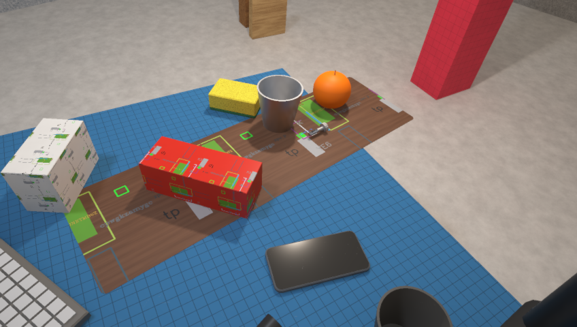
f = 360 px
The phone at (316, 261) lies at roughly 53.6 centimeters from the camera.
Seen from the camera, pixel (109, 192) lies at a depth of 60.8 centimeters.
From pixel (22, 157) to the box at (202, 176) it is 25.8 centimeters.
